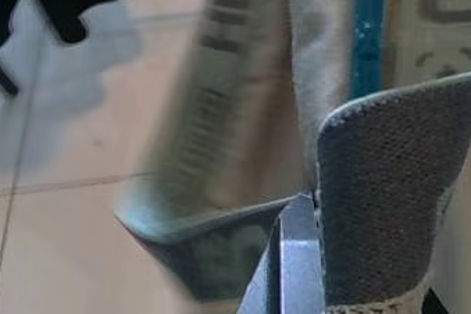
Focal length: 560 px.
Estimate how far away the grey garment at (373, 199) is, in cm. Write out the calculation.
Physical size ≈ 2.7 cm
Edge pixels: (325, 297), (432, 82)
Apparent size = sqrt((432 - 325)^2 + (297 - 82)^2) = 240 px
Distance = focal length * physical size / apparent size = 560 * 2.7 / 240 = 6.3 cm
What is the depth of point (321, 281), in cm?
6.9
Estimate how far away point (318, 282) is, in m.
0.071
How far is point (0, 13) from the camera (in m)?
0.778
